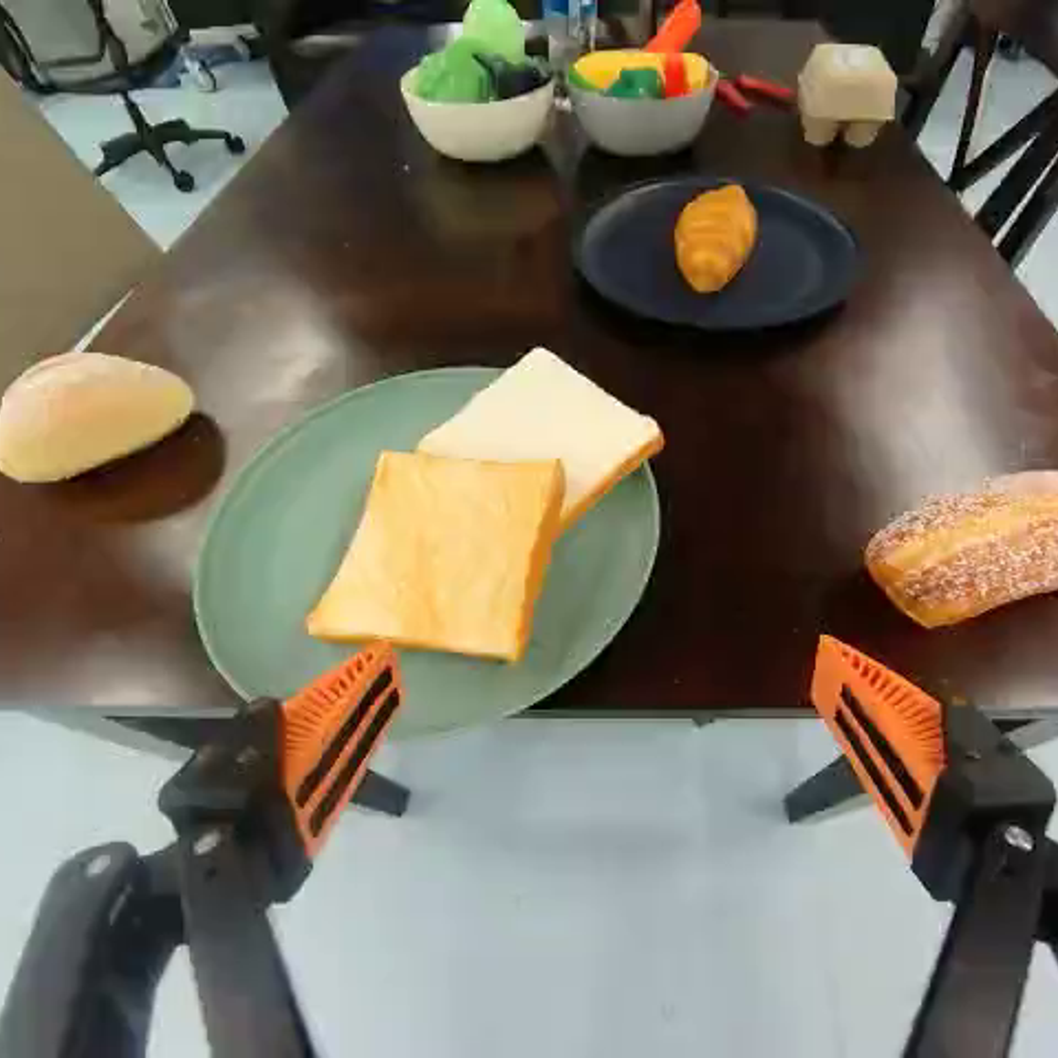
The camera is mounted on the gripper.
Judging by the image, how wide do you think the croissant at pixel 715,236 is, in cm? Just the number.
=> 6.7
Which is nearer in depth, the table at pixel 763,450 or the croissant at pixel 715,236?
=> table
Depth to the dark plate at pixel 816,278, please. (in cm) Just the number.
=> 44.5
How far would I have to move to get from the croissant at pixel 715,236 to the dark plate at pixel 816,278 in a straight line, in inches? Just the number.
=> 3.8
